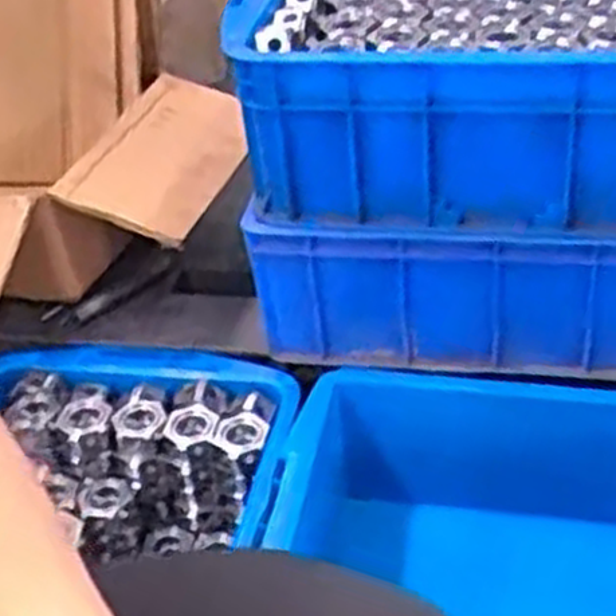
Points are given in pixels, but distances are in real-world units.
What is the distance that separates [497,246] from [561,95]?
0.128m

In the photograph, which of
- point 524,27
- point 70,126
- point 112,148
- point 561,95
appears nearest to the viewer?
point 561,95

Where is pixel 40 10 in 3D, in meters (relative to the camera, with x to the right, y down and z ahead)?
(-0.292, -0.325, 1.137)

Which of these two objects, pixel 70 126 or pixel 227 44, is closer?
pixel 227 44

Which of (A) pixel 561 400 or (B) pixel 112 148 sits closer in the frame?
(A) pixel 561 400

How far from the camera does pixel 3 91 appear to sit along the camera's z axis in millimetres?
1146

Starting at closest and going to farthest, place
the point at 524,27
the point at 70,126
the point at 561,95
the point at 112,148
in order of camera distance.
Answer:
the point at 561,95, the point at 524,27, the point at 112,148, the point at 70,126

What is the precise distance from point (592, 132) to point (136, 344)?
1.515 ft

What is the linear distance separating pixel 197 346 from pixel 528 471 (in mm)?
324

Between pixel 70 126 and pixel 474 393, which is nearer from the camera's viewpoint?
pixel 474 393

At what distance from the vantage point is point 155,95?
3.626ft

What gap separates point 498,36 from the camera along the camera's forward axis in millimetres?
831

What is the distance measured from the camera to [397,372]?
2.905ft

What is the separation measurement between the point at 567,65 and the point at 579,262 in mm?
162

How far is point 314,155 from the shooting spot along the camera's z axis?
0.813 m

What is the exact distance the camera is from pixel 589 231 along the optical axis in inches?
30.48

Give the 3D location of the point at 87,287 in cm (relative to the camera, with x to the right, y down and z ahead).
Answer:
(-22.0, -2.0, 103.7)

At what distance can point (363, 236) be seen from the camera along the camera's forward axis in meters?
0.817

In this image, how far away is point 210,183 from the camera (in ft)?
3.219

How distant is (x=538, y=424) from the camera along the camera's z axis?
0.868m

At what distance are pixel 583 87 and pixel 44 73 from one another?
25.39 inches

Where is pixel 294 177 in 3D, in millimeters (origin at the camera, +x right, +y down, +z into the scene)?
(-11, -105, 836)

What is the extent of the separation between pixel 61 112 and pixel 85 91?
36mm
